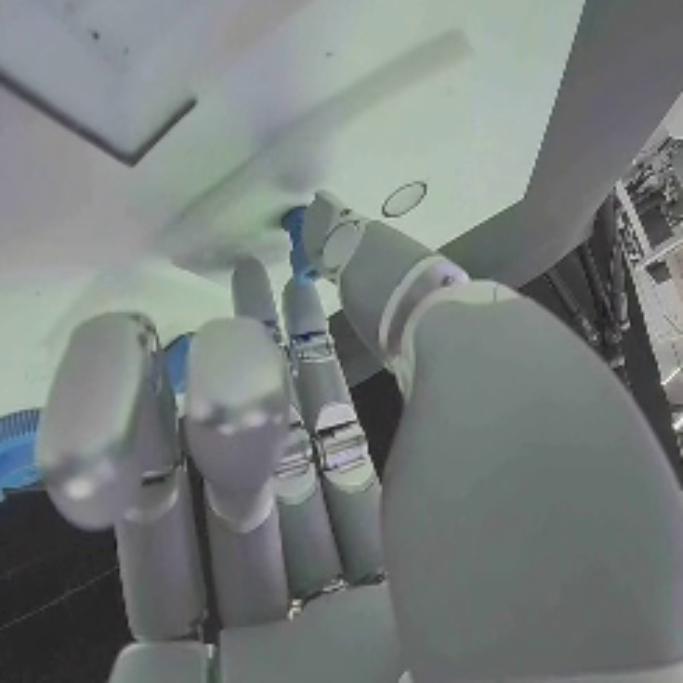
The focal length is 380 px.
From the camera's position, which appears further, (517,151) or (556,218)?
(556,218)

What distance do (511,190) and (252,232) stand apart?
172 millimetres

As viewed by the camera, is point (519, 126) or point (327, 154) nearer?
point (327, 154)

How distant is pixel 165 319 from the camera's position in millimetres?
155

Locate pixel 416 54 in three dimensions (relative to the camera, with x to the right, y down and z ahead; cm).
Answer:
(1.9, -6.7, 9.5)

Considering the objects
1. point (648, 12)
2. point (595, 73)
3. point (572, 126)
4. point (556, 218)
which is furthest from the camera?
point (556, 218)

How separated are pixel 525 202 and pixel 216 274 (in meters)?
0.223

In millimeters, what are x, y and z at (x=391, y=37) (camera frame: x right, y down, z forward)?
(11, -65, 87)

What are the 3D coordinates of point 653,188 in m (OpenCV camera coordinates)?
(2.522, -1.071, 2.291)

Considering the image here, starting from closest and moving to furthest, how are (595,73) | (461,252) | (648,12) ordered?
(648,12) < (595,73) < (461,252)

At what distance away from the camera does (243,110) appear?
0.088m

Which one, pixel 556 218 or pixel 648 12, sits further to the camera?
pixel 556 218

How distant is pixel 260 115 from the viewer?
9.2 centimetres

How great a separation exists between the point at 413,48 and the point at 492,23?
28mm

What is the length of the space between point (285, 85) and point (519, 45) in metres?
0.083

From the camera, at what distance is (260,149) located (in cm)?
10.2

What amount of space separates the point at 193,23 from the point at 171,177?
0.052 m

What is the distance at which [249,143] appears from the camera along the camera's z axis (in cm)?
9.9

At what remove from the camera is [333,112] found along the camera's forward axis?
0.103 metres

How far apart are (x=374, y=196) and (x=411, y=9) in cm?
7.4

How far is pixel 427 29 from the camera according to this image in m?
0.089

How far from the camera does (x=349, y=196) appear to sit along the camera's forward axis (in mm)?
144

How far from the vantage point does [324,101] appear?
9.7 cm
